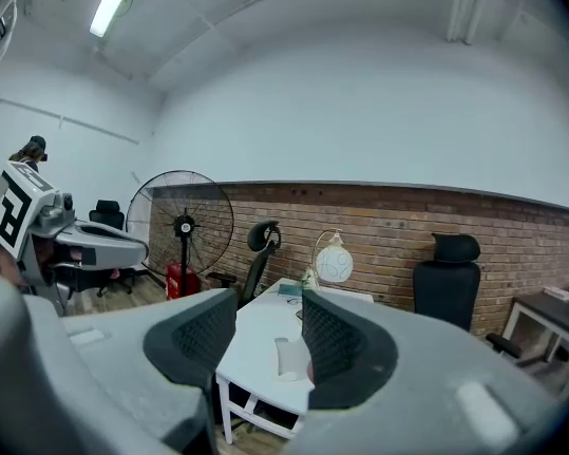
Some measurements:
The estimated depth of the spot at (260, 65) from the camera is 106.6 centimeters.
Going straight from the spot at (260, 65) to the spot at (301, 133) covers 95.9 centimeters.
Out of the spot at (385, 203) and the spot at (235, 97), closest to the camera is the spot at (385, 203).
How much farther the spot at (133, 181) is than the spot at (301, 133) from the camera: 78.9 centimeters.
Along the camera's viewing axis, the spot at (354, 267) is 99.4 centimeters out.
